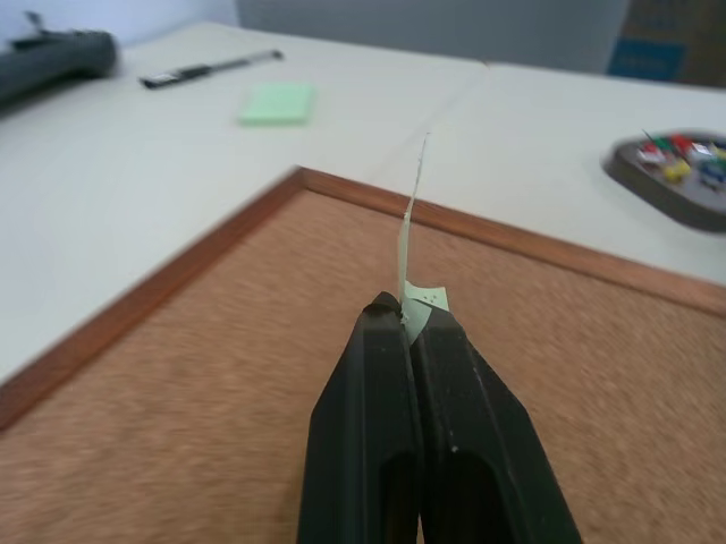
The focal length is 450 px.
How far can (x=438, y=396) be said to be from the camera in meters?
0.064

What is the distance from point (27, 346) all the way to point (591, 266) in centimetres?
23.6

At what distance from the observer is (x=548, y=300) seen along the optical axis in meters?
0.180

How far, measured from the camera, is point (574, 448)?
0.436 feet

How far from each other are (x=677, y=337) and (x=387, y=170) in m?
0.183

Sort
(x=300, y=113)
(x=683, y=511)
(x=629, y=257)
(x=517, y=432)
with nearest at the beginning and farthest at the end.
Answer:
(x=517, y=432), (x=683, y=511), (x=629, y=257), (x=300, y=113)

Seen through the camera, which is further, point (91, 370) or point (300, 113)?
point (300, 113)

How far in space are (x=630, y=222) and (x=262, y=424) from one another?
0.219 m

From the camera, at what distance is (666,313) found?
0.573ft

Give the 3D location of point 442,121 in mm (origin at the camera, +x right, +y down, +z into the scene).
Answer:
(63, -120, 346)

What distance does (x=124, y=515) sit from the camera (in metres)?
0.121

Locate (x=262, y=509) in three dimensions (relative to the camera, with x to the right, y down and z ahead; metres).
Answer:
(-0.027, 0.064, 0.122)

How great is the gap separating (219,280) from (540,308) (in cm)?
13.4

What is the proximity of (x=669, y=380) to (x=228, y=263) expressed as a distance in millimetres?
178

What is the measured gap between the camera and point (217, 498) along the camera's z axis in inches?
4.90

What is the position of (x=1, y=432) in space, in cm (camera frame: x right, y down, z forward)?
(-11.5, 5.0, 14.1)

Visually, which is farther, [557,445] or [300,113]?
[300,113]

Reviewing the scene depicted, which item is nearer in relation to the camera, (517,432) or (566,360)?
(517,432)

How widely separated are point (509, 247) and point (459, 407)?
15.6cm

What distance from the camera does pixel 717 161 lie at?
266 mm

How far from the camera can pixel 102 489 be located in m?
0.127

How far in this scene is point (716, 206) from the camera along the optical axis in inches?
9.10

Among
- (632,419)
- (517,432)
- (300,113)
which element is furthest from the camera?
(300,113)
